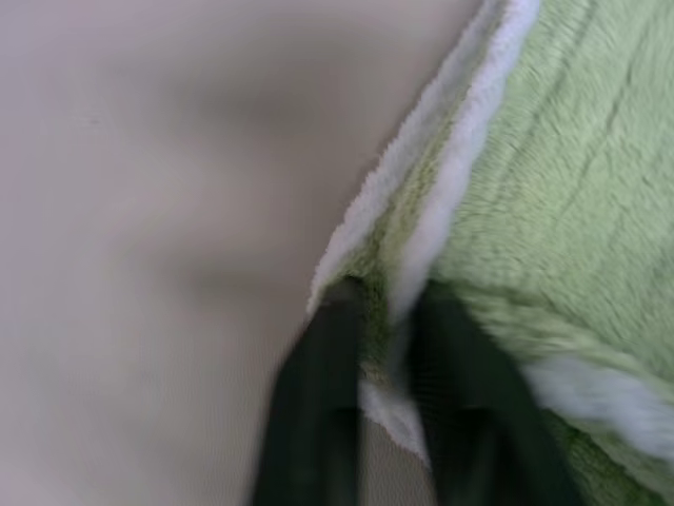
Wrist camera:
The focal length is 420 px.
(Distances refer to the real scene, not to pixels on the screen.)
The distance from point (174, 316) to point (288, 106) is 6.2 centimeters.
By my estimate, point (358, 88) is 10.3 centimeters from the camera.
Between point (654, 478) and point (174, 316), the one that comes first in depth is point (654, 478).
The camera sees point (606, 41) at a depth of 8.9 centimeters.
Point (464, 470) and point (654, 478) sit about 3.5 centimeters from each other.
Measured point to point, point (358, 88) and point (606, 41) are 5.5 centimeters apart.
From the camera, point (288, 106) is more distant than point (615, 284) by 2.4 centimeters.
